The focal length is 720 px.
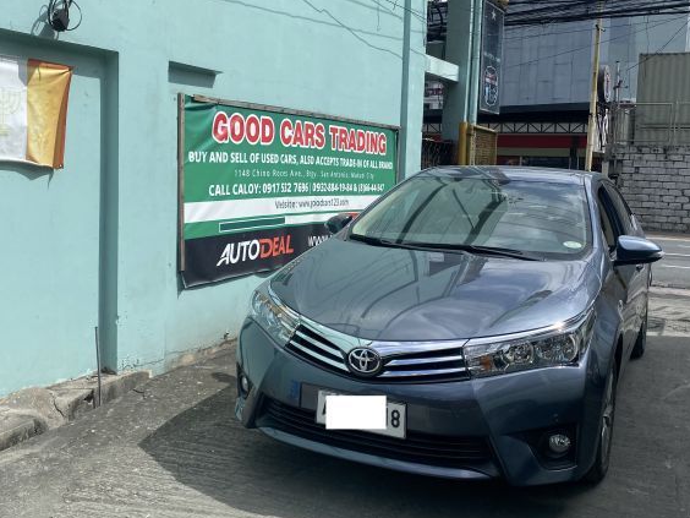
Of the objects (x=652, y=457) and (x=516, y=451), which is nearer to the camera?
(x=516, y=451)

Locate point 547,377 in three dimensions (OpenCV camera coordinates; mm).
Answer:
(865, 505, 3062)

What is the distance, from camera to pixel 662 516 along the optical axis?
3317 mm

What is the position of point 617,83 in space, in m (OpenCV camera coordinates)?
(10.93, -7.03, 28.18)

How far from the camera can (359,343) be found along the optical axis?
3.13 metres

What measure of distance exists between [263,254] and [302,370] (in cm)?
337

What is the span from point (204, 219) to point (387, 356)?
3.00 meters

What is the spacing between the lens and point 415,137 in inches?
368

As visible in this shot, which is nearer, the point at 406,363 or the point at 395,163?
the point at 406,363

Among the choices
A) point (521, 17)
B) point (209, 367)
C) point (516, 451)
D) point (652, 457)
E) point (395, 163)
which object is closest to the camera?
point (516, 451)

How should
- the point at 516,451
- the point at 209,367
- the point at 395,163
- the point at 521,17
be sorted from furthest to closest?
the point at 521,17 → the point at 395,163 → the point at 209,367 → the point at 516,451

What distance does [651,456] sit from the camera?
402cm

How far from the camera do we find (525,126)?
31145 millimetres

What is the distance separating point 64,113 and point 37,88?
23 centimetres

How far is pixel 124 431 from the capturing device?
4.27m

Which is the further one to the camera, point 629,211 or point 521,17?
point 521,17

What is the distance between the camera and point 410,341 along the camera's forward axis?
3093 millimetres

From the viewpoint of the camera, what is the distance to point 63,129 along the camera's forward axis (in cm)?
453

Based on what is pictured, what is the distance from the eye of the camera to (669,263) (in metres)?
14.3

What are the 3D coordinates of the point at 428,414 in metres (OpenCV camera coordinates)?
(0.35, 0.64, 3.00)

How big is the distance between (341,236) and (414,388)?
1637mm

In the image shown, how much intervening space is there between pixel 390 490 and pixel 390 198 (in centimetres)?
198

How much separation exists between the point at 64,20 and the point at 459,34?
7.90m
